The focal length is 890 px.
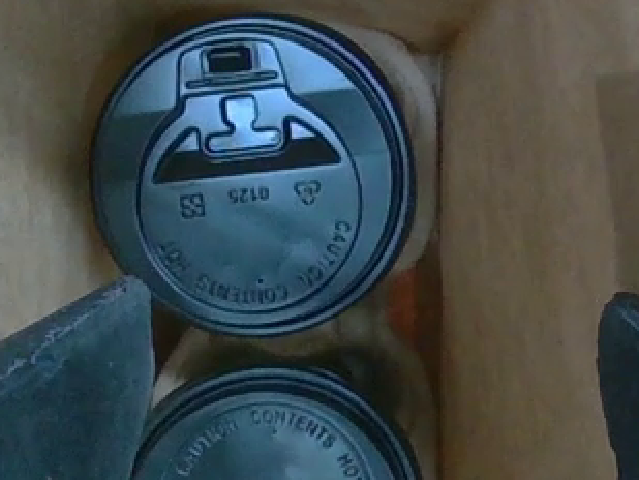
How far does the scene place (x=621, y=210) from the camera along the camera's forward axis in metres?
0.145

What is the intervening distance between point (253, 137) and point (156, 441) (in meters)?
0.075

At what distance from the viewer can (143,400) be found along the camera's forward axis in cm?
14.8

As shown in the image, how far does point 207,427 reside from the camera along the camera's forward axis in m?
0.213

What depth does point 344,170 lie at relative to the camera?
0.197 m

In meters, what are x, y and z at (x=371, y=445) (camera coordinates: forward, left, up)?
(0.211, -0.013, -0.048)

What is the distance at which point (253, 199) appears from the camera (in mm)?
200

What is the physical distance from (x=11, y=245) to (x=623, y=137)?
116 mm

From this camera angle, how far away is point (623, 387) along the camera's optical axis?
126 millimetres

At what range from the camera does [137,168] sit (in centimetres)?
20.2

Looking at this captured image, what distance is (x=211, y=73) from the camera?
0.645 ft

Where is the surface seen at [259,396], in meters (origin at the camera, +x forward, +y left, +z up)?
(0.213, 0.013, -0.036)

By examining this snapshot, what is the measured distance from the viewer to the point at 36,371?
109mm

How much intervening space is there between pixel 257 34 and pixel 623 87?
3.39 inches

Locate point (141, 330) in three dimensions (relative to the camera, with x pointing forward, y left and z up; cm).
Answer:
(14.8, 2.8, -1.4)
